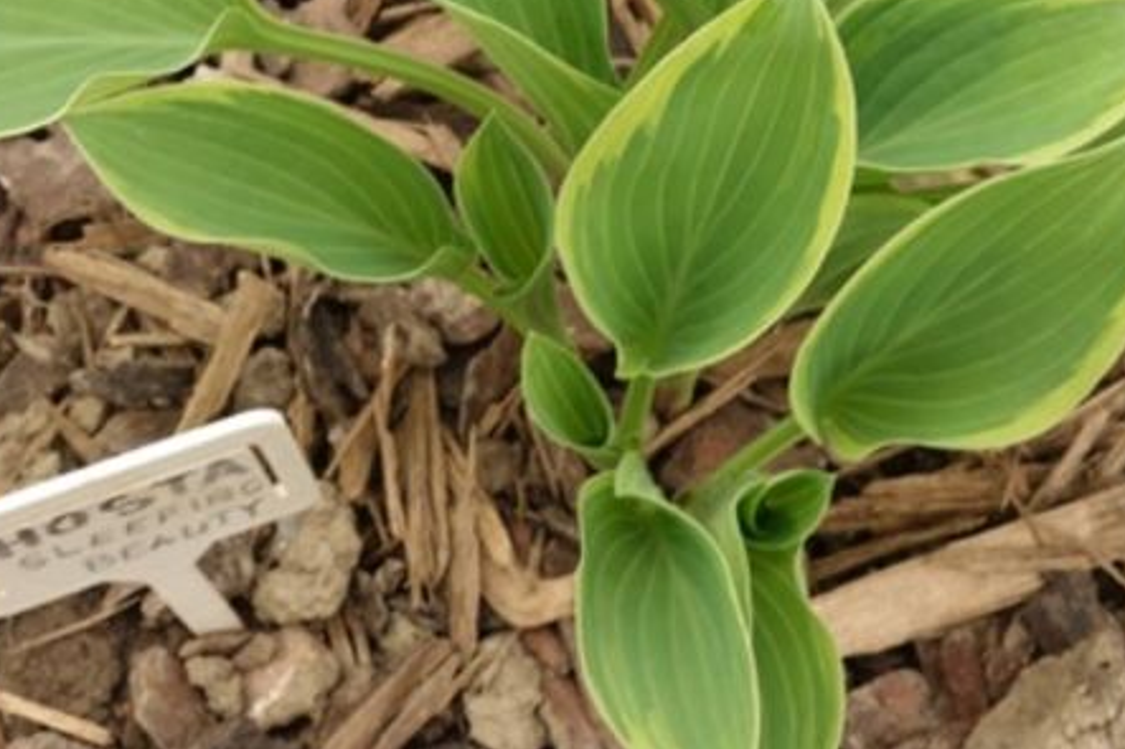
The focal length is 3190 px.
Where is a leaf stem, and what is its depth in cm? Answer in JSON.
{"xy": [397, 72], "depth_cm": 61.7}
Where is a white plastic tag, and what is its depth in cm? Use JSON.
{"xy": [123, 524], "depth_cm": 57.9}
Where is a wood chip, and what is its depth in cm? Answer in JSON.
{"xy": [986, 572], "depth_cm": 65.4}
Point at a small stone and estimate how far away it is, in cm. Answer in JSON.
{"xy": [1057, 729], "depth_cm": 63.6}
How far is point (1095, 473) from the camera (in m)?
0.665
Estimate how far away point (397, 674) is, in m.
0.650
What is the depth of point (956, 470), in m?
0.666
